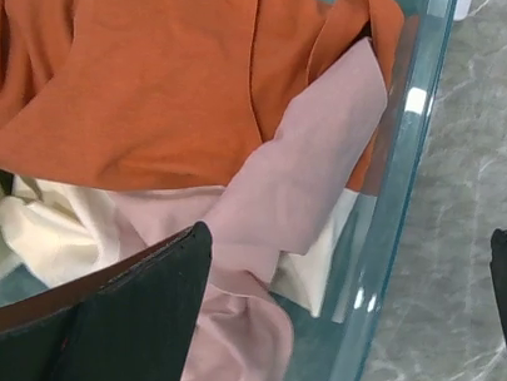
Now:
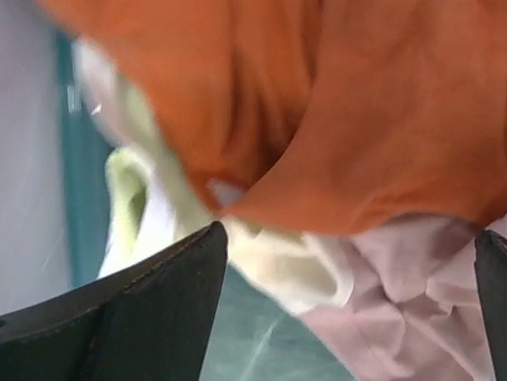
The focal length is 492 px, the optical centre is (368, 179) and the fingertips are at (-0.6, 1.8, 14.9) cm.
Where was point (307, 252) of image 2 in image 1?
[86, 233]
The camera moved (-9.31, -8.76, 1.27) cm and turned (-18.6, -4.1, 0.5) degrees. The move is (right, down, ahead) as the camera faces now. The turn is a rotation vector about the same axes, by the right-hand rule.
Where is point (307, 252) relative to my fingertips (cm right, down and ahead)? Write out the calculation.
In image 1: (86, 233)
Lens distortion: small
With the camera's turn undone = (86, 233) rotated by (18.6, 4.1, -0.5) degrees = (127, 75)
Disparity in x = 127 − 307 = -180 px
Pixels from centre = 127 − 368 = -241 px
Depth = (focal length × move right − pixels from centre × move ahead) / disparity = (492 × (-9.31) − (-241) × 1.27) / (-180) = (-4580.52 − (-306.07)) / (-180) = -4274.45 / (-180) = 23.7 cm
Right of the camera = (x − centre x) × depth / focal length = (307 − 368) × 23.7 / 492 = -2.9 cm
Down from the camera = (y − centre y) × depth / focal length = (252 − 179) × 23.7 / 492 = 3.5 cm
Offset = (right, down, depth) − fingertips = (-2.9, 3.5, 23.7) − (-0.6, 1.8, 14.9) = (-2.3, 1.7, 8.8) cm
Is that point where the fingertips would close? no
